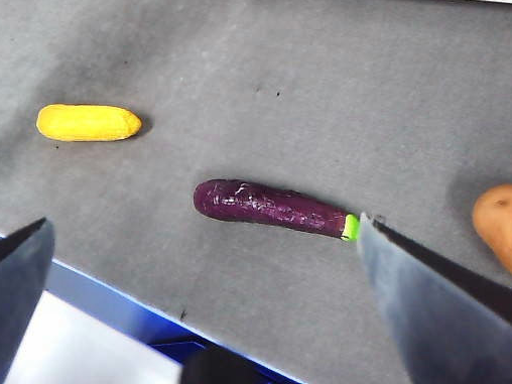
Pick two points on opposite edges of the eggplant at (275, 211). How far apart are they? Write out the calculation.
Real size ≈ 3.3 cm
Endpoints: (273, 224), (279, 188)
Apparent size = √((279 - 273)² + (224 - 188)²) = 36 px
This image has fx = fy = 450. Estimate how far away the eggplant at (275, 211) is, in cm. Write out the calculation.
Distance = focal length · real size / apparent size = 450 · 3.3 / 36 = 41.2 cm
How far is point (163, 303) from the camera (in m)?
0.431
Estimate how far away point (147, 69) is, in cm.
57.6
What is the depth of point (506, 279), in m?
0.355
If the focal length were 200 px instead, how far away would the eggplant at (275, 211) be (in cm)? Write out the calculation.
Distance = focal length · real size / apparent size = 200 · 3.3 / 36 = 18.3 cm
